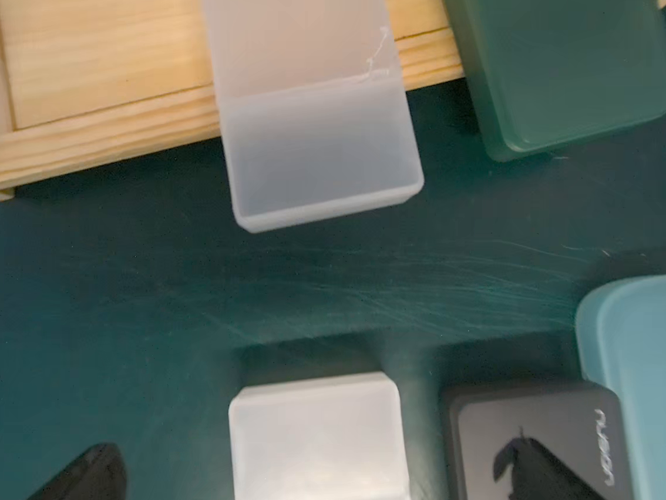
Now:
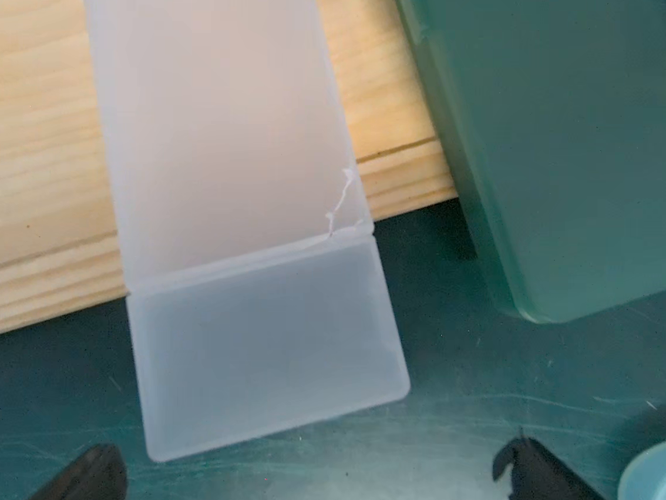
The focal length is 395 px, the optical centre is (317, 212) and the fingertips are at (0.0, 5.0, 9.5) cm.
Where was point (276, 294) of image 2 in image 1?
[329, 114]
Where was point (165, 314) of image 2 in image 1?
[250, 123]
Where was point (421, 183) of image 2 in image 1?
[436, 60]
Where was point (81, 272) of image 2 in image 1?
[170, 115]
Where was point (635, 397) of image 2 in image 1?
[593, 247]
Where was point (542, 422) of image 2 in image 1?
[520, 261]
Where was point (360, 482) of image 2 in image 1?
[379, 299]
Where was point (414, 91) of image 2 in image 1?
out of view
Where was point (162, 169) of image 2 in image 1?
[245, 20]
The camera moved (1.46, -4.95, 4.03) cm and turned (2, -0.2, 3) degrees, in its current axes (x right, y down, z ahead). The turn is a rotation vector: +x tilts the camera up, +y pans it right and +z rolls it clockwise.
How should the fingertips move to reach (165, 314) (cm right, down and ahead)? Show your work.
In image 1: (250, 123)
Lens distortion: small, but non-square pixels can throw off triangulation
Depth: about 10.8 cm
Right of the camera: about -4.2 cm
Down from the camera: about 2.6 cm
From the fingertips = (right, down, depth) - fingertips = (-4.2, 2.6, 10.8) - (0.0, 5.0, 9.5) = (-4.2, -2.4, 1.3) cm
Between the fingers? no
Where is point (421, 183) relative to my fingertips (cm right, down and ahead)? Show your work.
In image 1: (436, 60)
Lens distortion: small, but non-square pixels can throw off triangulation
Depth: about 13.6 cm
Right of the camera = (x - centre x) * depth / focal length = (421 - 317) * 13.6 / 395 = 3.6 cm
Down from the camera = (y - centre y) * depth / focal length = (183 - 212) * 13.6 / 395 = -1.0 cm
From the fingertips = (right, down, depth) - fingertips = (3.6, -1.0, 13.6) - (0.0, 5.0, 9.5) = (3.6, -6.0, 4.1) cm
Between the fingers? no
